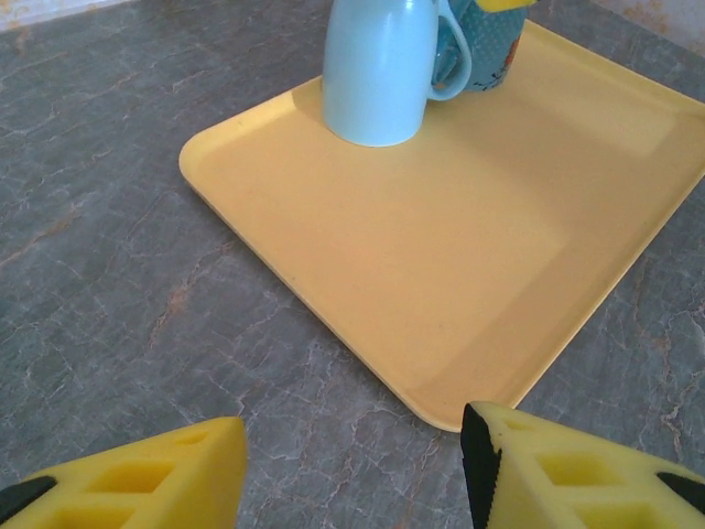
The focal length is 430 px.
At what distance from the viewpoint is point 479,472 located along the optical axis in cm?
8.2

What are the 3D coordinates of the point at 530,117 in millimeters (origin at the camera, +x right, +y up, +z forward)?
(155, 126, 365)

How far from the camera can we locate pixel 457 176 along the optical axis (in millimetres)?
318

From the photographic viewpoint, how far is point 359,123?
318mm

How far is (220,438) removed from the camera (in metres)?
0.079

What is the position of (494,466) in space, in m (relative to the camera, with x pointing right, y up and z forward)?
(0.025, -0.035, 0.074)

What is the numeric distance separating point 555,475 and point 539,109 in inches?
14.53

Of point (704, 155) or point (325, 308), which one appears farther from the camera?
point (704, 155)

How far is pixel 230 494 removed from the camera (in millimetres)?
84

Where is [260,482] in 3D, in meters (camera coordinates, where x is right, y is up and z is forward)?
(-0.040, -0.101, 0.200)

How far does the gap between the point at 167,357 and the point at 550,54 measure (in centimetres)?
43.9

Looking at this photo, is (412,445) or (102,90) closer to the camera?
(412,445)

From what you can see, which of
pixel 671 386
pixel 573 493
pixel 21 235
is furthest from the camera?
pixel 21 235

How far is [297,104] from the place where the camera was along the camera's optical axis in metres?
0.353

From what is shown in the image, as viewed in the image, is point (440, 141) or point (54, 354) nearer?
point (54, 354)

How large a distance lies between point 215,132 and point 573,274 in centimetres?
26.5

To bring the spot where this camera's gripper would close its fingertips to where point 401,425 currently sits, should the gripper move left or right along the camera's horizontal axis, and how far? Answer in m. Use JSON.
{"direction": "right", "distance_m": 0.026}

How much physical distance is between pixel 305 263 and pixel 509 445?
0.205m

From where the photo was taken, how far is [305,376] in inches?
9.05

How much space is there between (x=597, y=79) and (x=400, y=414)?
1.229 feet

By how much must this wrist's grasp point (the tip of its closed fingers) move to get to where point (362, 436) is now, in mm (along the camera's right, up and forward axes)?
(7, -50, 121)

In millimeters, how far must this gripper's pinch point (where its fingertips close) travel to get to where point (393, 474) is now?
131

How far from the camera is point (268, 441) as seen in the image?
0.690 ft

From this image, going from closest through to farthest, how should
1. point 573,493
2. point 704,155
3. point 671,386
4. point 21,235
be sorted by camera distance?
point 573,493 → point 671,386 → point 21,235 → point 704,155

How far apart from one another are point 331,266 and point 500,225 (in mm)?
121

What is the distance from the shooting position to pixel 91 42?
0.391 metres

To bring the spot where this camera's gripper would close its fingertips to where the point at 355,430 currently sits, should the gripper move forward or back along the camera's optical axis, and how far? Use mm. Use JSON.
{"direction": "forward", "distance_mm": 122}
